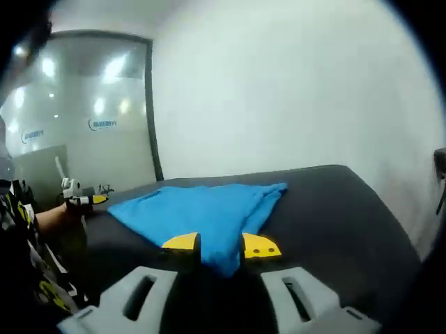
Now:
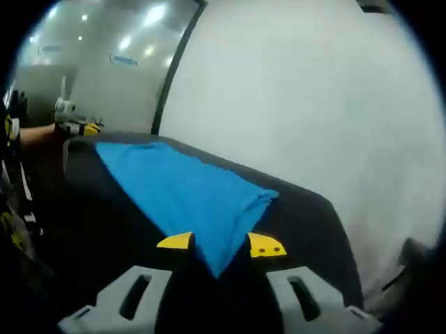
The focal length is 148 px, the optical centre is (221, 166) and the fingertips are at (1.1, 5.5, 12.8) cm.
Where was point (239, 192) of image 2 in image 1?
[243, 198]
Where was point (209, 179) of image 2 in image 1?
[212, 200]
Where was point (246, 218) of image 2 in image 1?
[254, 218]
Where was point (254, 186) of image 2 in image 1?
[258, 187]
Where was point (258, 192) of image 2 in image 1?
[264, 190]
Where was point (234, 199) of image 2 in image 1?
[238, 205]
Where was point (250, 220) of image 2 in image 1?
[259, 218]
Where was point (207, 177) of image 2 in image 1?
[211, 197]
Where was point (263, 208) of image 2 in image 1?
[272, 203]
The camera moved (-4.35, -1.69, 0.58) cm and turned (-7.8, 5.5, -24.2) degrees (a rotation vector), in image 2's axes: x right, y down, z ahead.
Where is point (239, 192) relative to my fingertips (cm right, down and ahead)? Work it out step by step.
Same point in image 1: (243, 198)
Lens distortion: small
With the camera's turn undone = (243, 198) rotated by (7.8, -5.5, 24.2) degrees = (218, 181)
Shift in x = 218 - 239 = -21 px
Pixels from centre = 218 - 221 = -3 px
Depth = (focal length · move right - pixels from centre · move ahead) / shift = (148 · (-4.35) - (-3) · 0.58) / (-21) = (-643.8 - (-1.74)) / (-21) = -642.06 / (-21) = 30.6 cm
Right of the camera = (x - centre x) · depth / focal length = (239 - 221) · 30.6 / 148 = 3.7 cm
Down from the camera = (y - centre y) · depth / focal length = (192 - 166) · 30.6 / 148 = 5.4 cm
From the fingertips = (right, down, depth) - fingertips = (3.7, 5.4, 30.6) - (1.1, 5.5, 12.8) = (2.6, -0.1, 17.8) cm
Between the fingers? no
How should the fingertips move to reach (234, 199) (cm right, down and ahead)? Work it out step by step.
Same point in image 1: (238, 205)
Lens distortion: small
With the camera's turn undone = (238, 205) rotated by (7.8, -5.5, 24.2) degrees = (211, 185)
Shift in x = 211 - 234 = -23 px
Pixels from centre = 211 - 221 = -10 px
Depth = (focal length · move right - pixels from centre · move ahead) / shift = (148 · (-4.35) - (-10) · 0.58) / (-23) = (-643.8 - (-5.8)) / (-23) = -638 / (-23) = 27.7 cm
Right of the camera = (x - centre x) · depth / focal length = (234 - 221) · 27.7 / 148 = 2.4 cm
Down from the camera = (y - centre y) · depth / focal length = (199 - 166) · 27.7 / 148 = 6.2 cm
From the fingertips = (right, down, depth) - fingertips = (2.4, 6.2, 27.7) - (1.1, 5.5, 12.8) = (1.3, 0.7, 14.9) cm
Between the fingers? no
